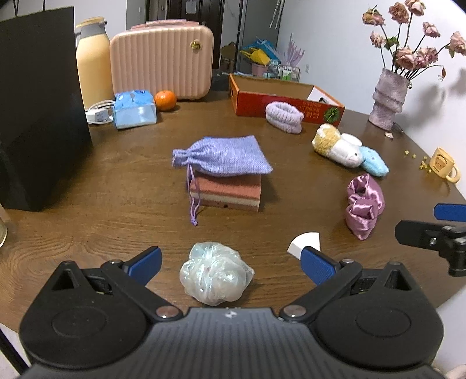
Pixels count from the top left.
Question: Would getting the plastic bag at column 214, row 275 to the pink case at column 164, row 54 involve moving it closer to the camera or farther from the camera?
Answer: farther

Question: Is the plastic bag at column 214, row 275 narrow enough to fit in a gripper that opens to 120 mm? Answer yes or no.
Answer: Yes

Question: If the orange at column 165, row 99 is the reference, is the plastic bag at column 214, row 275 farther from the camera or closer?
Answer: closer

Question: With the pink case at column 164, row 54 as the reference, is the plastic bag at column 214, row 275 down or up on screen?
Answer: down

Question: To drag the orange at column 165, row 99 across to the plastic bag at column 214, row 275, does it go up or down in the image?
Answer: down

